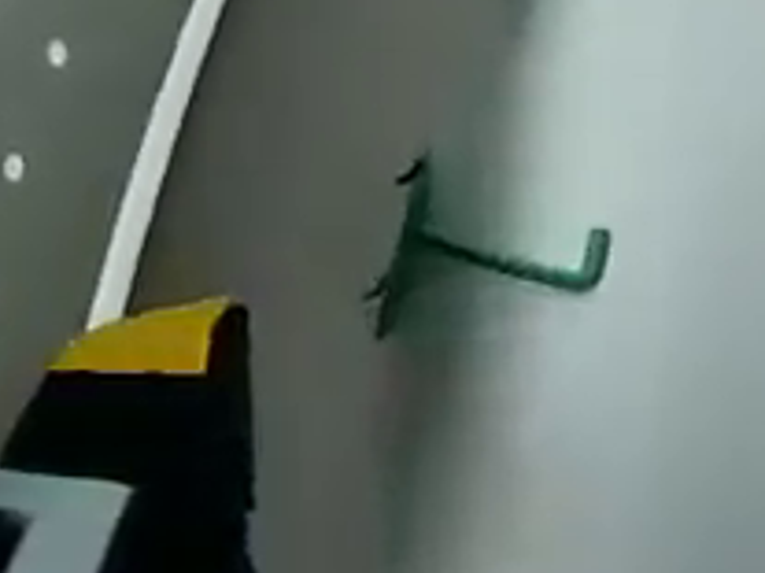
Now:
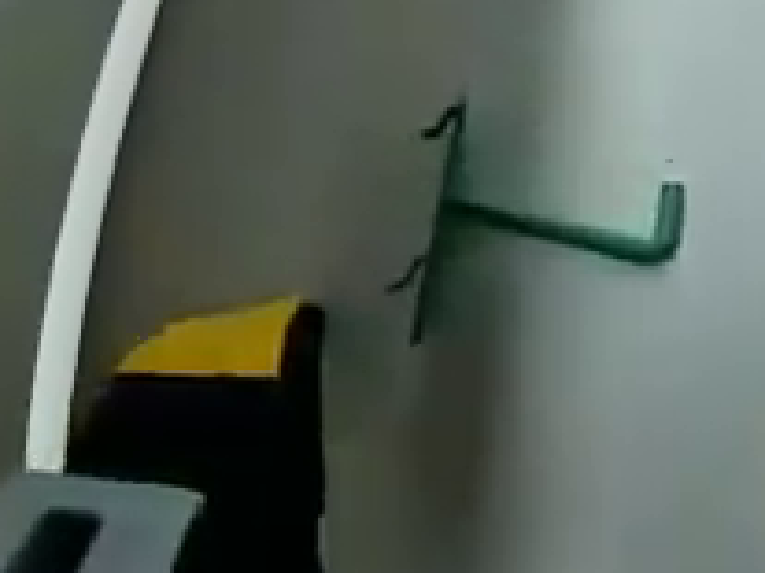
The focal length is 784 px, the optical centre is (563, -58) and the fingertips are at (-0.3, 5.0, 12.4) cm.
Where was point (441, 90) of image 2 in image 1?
[414, 145]
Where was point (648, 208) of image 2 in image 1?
[579, 247]
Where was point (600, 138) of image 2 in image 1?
[546, 186]
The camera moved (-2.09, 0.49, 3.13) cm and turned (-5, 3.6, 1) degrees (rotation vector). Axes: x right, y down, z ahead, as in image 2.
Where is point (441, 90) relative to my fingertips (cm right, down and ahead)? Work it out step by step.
Same point in image 1: (414, 145)
Lens distortion: small
With the camera's turn undone = (414, 145) rotated by (5, -3.6, -1) degrees = (369, 79)
Parallax in x = 369 − 441 = -72 px
Pixels from centre = 369 − 563 = -194 px
Depth = (focal length × move right − pixels from centre × move ahead) ÷ parallax = (784 × (-2.09) − (-194) × 3.13) ÷ (-72) = (-1638.56 − (-607.22)) ÷ (-72) = -1031.34 ÷ (-72) = 14.3 cm
Right of the camera = (x − centre x) × depth ÷ focal length = (441 − 563) × 14.3 ÷ 784 = -2.2 cm
Down from the camera = (y − centre y) × depth ÷ focal length = (90 − (-58)) × 14.3 ÷ 784 = 2.7 cm
From the fingertips = (right, down, depth) − fingertips = (-2.2, 2.7, 14.3) − (-0.3, 5.0, 12.4) = (-1.9, -2.3, 1.9) cm
Between the fingers? no
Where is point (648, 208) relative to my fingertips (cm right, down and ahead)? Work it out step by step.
Same point in image 1: (579, 247)
Lens distortion: large, but it has little effect on this depth
With the camera's turn undone = (579, 247) rotated by (5, -3.6, -1) degrees = (535, 171)
Parallax in x = 535 − 648 = -113 px
Pixels from centre = 535 − 563 = -28 px
Depth = (focal length × move right − pixels from centre × move ahead) ÷ parallax = (784 × (-2.09) − (-28) × 3.13) ÷ (-113) = (-1638.56 − (-87.64)) ÷ (-113) = -1550.92 ÷ (-113) = 13.7 cm
Right of the camera ≈ 1.6 cm
Down from the camera ≈ 4.9 cm
From the fingertips = (right, down, depth) − fingertips = (1.6, 4.9, 13.7) − (-0.3, 5.0, 12.4) = (1.9, -0.1, 1.3) cm
Between the fingers? maybe
